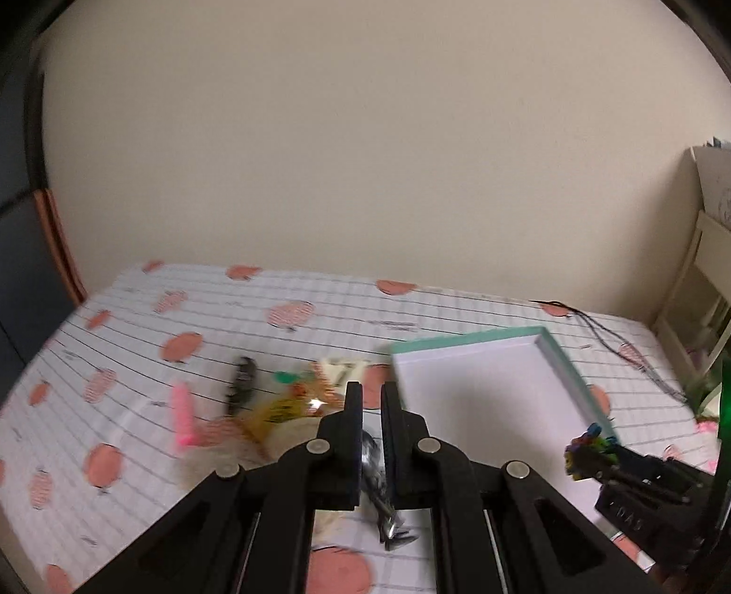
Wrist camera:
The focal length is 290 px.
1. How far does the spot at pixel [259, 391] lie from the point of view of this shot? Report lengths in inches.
11.9 in.
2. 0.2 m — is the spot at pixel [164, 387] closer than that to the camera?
Nope.
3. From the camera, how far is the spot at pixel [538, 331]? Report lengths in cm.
35.3 cm.
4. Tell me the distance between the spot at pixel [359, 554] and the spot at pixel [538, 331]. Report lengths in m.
0.350 m.
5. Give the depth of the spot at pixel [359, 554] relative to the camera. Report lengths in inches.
6.4 in.
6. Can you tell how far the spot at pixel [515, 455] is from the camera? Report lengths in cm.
22.8 cm.
